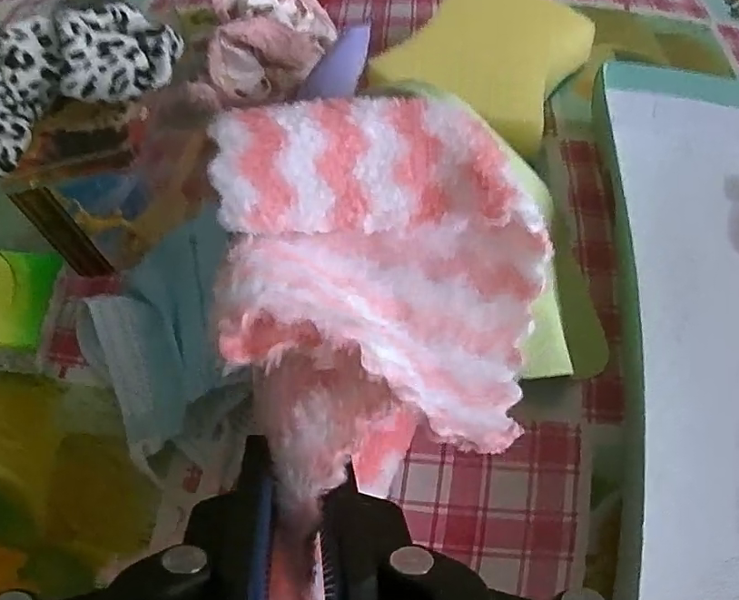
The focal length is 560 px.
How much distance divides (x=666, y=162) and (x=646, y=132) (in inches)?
0.70

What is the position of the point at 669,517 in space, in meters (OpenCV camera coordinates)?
(0.093, 0.064, 0.143)

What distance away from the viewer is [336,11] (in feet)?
0.949

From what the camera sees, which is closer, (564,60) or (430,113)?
(430,113)

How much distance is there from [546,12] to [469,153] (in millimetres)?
151

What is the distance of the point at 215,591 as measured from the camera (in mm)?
72

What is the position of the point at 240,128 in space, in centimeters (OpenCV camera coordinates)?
(-2.8, -3.9, 11.9)

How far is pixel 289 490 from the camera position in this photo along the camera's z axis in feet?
0.349

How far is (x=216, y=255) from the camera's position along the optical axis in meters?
0.173

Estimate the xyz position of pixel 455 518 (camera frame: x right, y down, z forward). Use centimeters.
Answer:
(2.6, 6.3, 15.4)

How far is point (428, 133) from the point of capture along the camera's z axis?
126mm

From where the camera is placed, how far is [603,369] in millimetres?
172

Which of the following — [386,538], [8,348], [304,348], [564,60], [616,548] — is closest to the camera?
[386,538]

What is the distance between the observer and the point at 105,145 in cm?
16.4

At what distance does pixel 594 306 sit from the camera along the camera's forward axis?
184mm

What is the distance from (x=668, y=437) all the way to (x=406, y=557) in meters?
0.117

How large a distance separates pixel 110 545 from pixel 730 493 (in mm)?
200

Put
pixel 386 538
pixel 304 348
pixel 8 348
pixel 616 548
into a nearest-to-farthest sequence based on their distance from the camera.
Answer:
pixel 386 538 < pixel 304 348 < pixel 616 548 < pixel 8 348

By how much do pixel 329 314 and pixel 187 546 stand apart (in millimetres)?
53

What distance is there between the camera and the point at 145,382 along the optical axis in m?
0.170

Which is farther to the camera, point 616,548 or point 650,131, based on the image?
point 650,131

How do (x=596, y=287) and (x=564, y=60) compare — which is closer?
(x=596, y=287)

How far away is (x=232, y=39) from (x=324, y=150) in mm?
127
